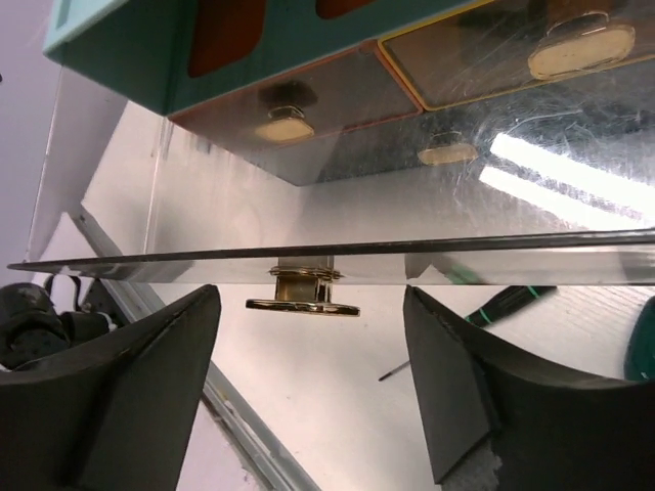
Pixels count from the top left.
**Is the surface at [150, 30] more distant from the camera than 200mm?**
Yes.

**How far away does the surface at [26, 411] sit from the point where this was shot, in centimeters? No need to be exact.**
5cm.

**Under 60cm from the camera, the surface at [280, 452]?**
Yes.

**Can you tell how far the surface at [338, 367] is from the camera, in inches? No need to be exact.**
13in.

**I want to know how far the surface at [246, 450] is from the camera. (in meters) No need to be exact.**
0.38m.

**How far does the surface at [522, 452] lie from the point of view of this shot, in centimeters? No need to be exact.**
6cm.

